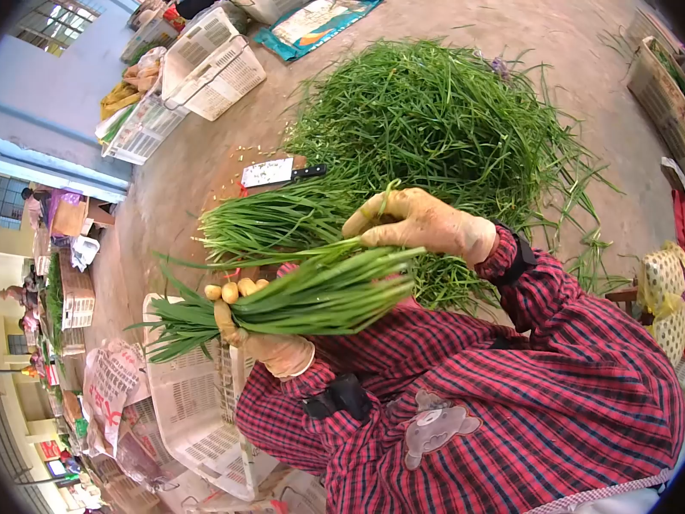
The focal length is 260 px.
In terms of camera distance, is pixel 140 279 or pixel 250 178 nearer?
pixel 250 178

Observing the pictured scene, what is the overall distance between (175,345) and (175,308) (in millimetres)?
61

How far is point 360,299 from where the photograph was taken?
0.308m

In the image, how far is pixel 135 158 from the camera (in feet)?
4.369

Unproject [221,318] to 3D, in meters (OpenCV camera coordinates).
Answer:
(-0.150, 0.076, 0.297)

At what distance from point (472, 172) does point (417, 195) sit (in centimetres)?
51.7

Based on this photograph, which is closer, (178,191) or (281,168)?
(281,168)

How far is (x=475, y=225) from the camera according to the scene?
0.892 feet

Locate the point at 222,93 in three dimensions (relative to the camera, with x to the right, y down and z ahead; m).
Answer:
(-0.615, -0.837, 1.061)

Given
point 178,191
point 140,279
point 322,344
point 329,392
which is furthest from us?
point 140,279

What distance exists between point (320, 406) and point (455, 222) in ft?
0.970

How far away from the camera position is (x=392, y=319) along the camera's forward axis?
381 mm

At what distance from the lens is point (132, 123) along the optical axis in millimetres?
1080

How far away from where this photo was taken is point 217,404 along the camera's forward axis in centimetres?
102.1

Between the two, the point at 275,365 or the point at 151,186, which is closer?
the point at 275,365

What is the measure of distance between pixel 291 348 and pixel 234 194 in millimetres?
560

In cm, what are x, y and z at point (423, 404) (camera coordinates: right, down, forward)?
(9.7, 17.7, 27.1)

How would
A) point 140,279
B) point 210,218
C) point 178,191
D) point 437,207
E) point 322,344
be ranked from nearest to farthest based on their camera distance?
point 437,207
point 322,344
point 210,218
point 178,191
point 140,279

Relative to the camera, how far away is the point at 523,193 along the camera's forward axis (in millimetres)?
687

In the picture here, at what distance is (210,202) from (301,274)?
2.126 feet

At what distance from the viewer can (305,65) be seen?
41.39 inches

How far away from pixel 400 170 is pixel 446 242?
20.84 inches

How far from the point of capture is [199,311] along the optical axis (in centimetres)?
31.3
